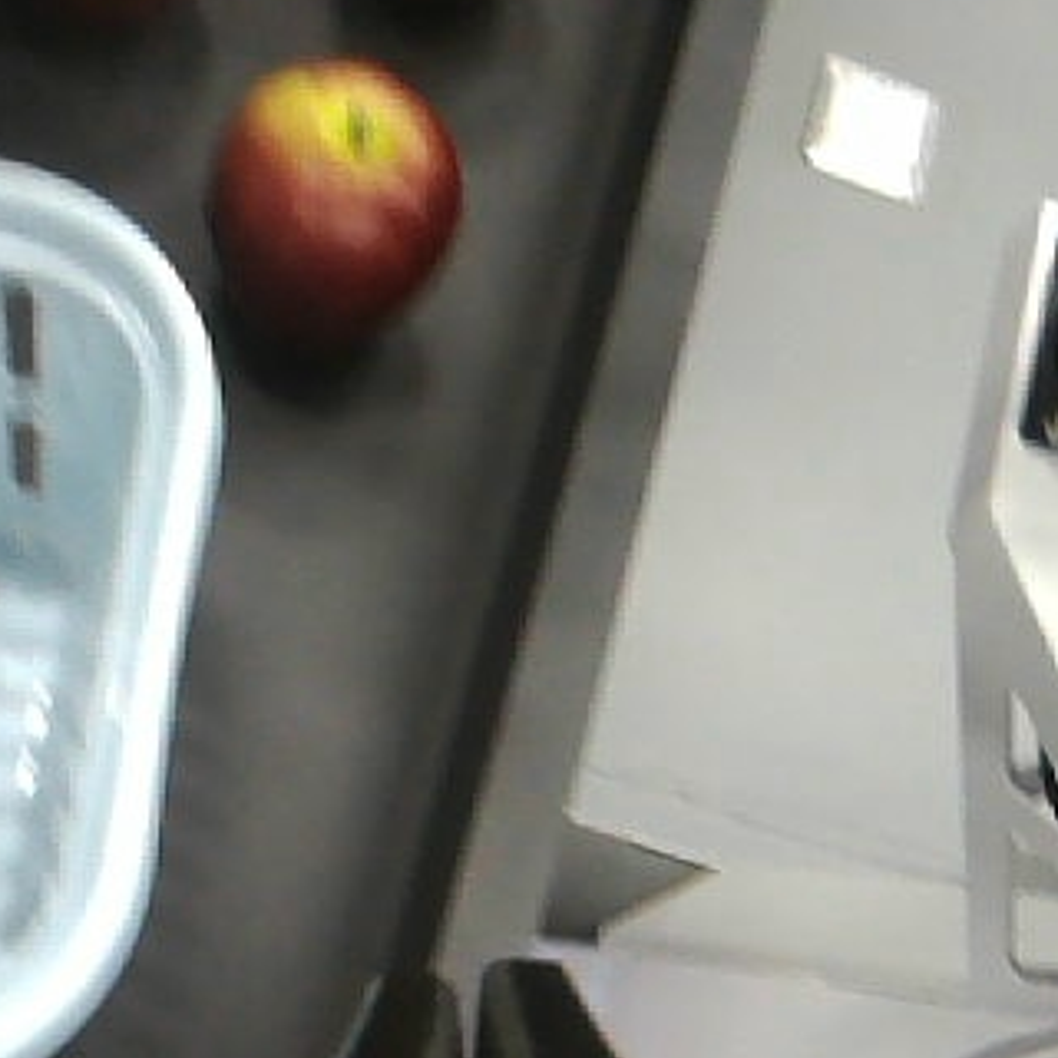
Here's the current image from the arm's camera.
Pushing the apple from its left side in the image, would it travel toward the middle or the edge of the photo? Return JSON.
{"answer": "the middle"}
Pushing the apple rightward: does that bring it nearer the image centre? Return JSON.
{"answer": "yes"}
